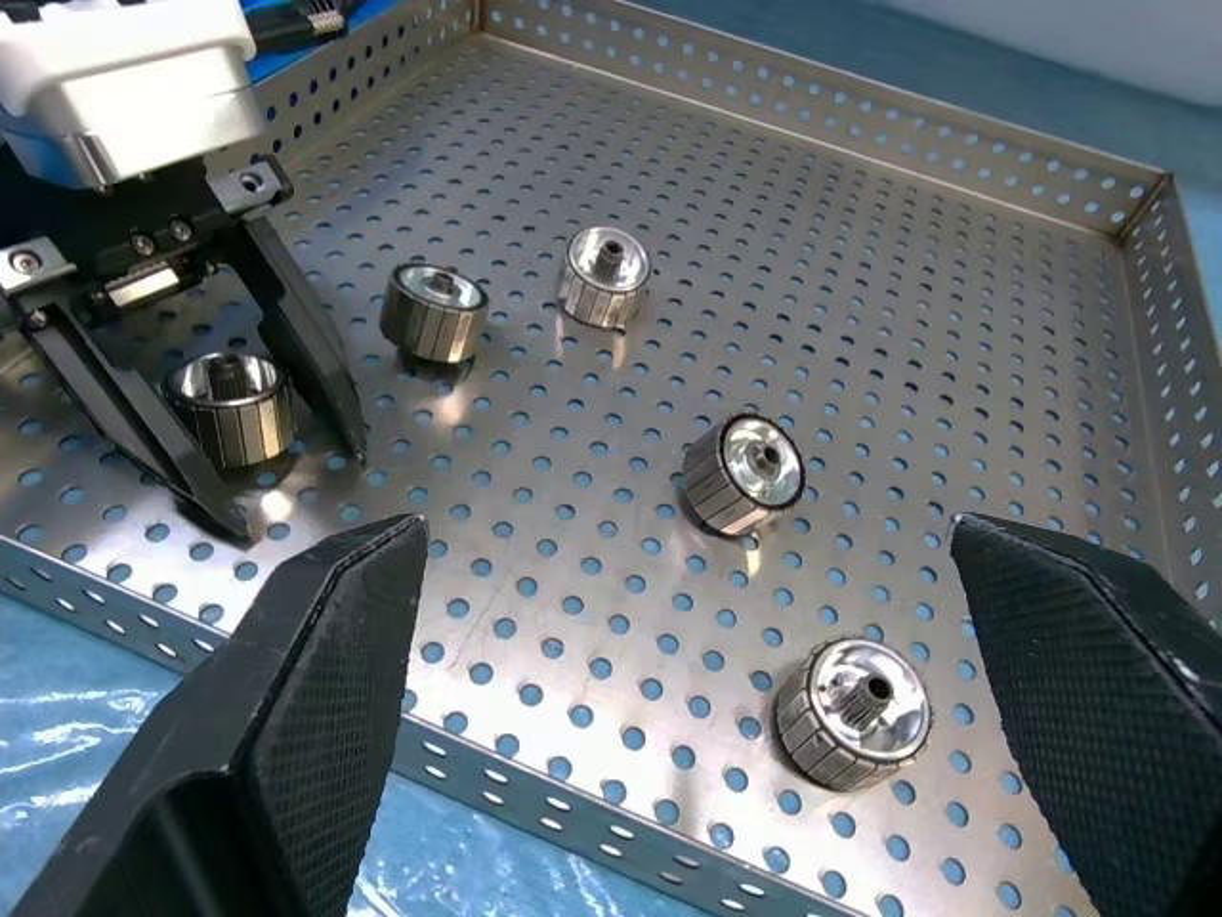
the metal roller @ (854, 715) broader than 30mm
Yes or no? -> Yes.
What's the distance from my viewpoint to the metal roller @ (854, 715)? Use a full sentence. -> From where the picture was taken, the metal roller @ (854, 715) is about 7.7in away.
